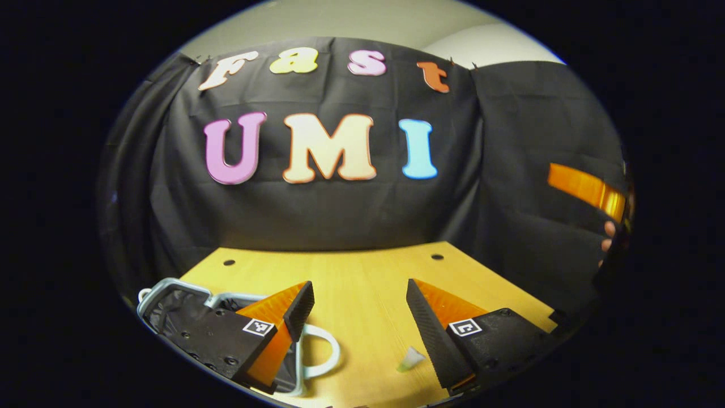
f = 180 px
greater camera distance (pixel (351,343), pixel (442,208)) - pixel (442,208)
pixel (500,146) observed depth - 0.64 m
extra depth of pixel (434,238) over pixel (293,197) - 0.17 m
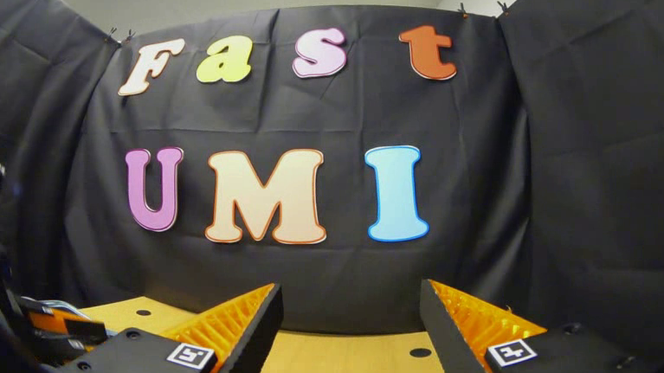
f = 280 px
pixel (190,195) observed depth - 0.80 m
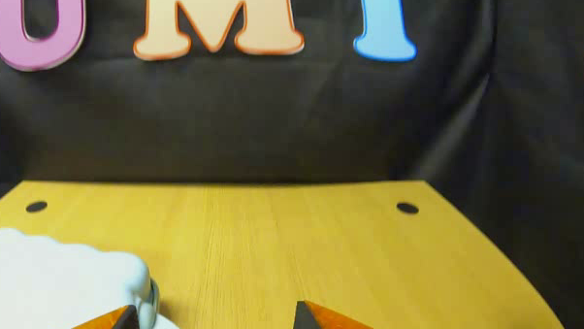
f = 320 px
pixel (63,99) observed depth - 0.52 m
